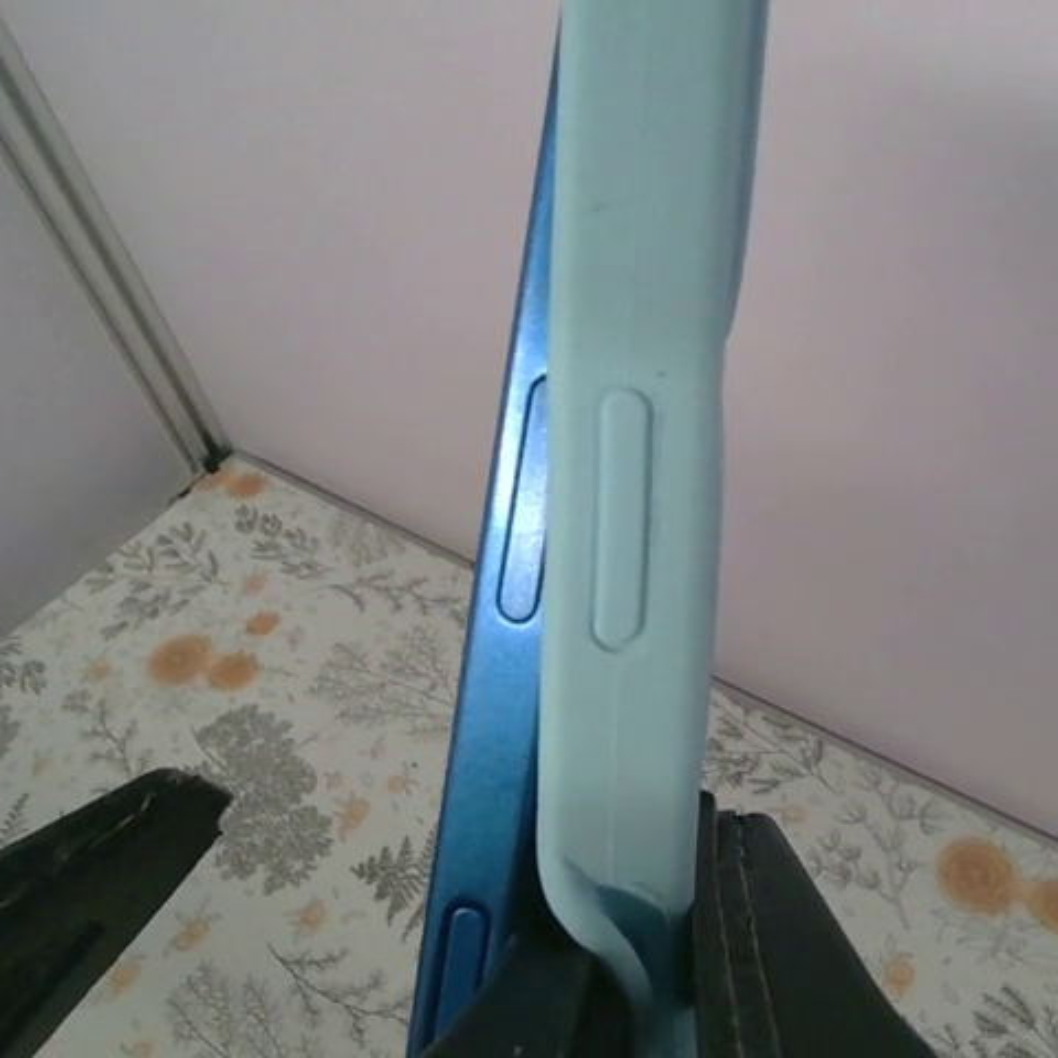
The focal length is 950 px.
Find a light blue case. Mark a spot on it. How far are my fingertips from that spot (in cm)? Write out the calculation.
Where the fingertips would meet: pixel (675, 874), depth ≈ 9.5 cm
Light blue case: pixel (662, 56), depth ≈ 5.8 cm
Forward = object depth − fingertip depth = 5.8 − 9.5 = -3.7 cm
Right of the fingertips ≈ -0.2 cm
Down from the fingertips ≈ -6.3 cm
Distance = √(forward² + right² + down²) = √((-3.7)² + (-0.2)² + (-6.3)²) = 7.3 cm
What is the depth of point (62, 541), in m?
0.704
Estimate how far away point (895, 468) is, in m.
0.387
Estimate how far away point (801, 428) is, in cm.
40.2
